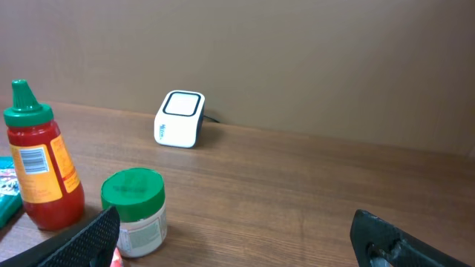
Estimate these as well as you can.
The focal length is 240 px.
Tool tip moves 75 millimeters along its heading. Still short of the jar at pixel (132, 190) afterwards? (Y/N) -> Y.
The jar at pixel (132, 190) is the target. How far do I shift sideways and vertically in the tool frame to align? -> Left 109 millimeters, down 89 millimeters.
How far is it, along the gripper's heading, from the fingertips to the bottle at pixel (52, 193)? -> 146 millimeters.
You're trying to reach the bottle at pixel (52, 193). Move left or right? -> Left.
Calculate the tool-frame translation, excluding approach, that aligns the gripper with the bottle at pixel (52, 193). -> Left 210 millimeters, down 105 millimeters.
